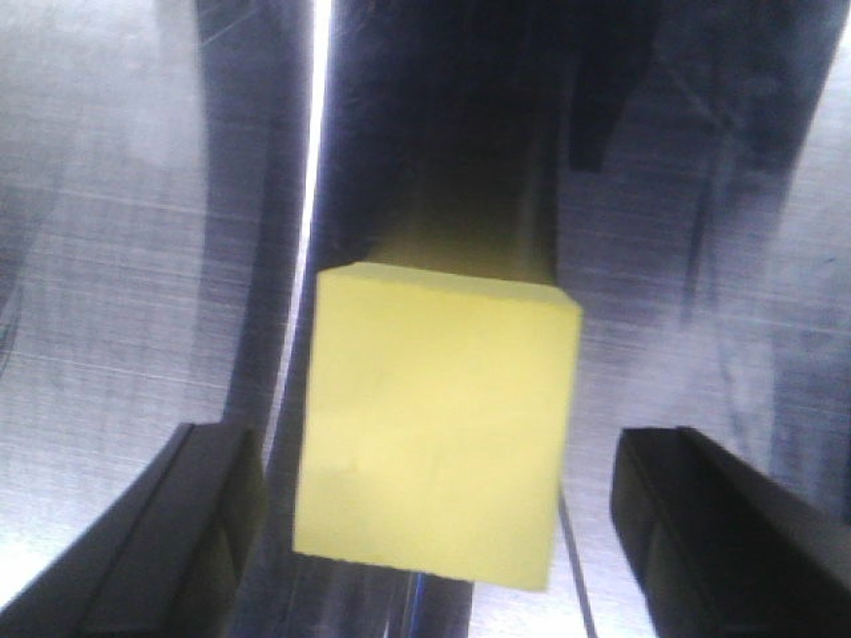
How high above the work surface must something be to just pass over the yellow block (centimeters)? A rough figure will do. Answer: 6 centimeters
